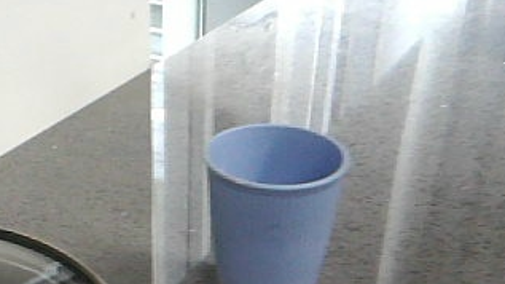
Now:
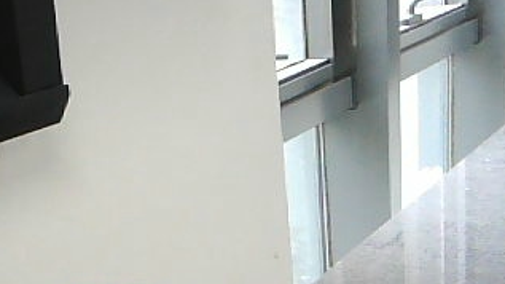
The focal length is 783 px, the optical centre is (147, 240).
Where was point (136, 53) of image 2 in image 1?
out of view
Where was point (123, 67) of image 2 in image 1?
out of view
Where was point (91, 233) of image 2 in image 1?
out of view
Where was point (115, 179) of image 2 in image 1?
out of view
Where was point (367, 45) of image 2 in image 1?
out of view
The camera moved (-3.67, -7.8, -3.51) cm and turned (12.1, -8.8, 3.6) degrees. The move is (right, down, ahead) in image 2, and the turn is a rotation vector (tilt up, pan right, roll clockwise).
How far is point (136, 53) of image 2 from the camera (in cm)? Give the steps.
In image 1: out of view, so can't triangulate
Depth by eye: about 63.7 cm
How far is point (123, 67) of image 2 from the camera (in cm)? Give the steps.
In image 1: out of view, so can't triangulate
Depth by eye: about 62.8 cm
